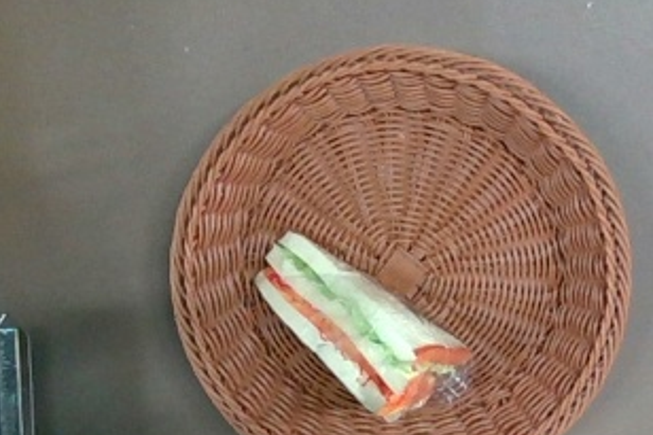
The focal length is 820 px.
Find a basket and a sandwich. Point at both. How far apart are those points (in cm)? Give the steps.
Basket: pixel (520, 198), depth ≈ 54.9 cm
Sandwich: pixel (363, 332), depth ≈ 48.4 cm
Offset across the image ≈ 13.3 cm
Depth offset = 54.9 - 48.4 = 6.5 cm
Total distance = √(offset across the image² + depth offset²) = √(13.3² + 6.5²) = 14.8 cm
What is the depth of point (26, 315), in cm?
58.9
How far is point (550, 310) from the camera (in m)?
0.567
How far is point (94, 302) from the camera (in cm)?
58.6
